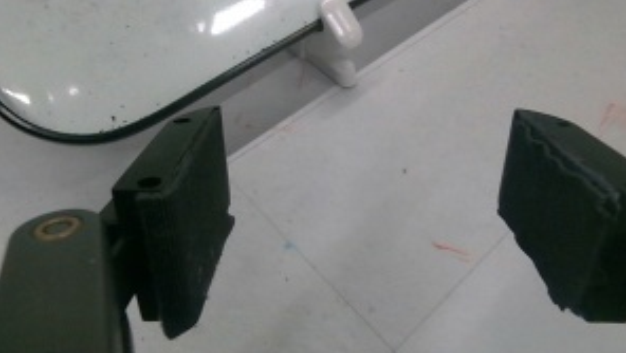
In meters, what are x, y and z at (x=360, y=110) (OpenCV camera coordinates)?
(0.021, -0.028, 0.200)

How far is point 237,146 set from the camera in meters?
0.188

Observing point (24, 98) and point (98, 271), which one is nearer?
point (98, 271)

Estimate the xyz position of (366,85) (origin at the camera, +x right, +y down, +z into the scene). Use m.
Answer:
(0.025, -0.041, 0.209)

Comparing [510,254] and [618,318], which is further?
[510,254]

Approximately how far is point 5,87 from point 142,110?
0.124ft

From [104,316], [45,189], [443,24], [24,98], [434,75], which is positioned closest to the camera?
[104,316]

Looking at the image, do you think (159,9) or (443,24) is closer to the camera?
(159,9)

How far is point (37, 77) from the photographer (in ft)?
0.468

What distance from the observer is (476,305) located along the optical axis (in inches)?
5.91

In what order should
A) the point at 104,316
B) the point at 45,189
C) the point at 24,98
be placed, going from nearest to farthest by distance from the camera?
1. the point at 104,316
2. the point at 24,98
3. the point at 45,189

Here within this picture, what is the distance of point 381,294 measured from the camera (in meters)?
0.152

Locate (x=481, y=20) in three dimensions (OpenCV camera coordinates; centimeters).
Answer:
(8.8, -8.2, 23.7)

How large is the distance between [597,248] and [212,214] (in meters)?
0.075

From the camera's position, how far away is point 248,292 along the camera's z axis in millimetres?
153

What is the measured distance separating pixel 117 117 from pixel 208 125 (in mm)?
63

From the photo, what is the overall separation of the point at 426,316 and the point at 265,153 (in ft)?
0.287

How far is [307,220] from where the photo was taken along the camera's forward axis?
16.9 cm

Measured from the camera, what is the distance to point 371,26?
0.232 meters

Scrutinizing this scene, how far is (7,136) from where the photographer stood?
19.2cm

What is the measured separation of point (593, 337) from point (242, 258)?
0.393 ft

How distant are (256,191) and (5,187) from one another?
95 mm

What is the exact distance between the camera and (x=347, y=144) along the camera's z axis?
7.44 inches
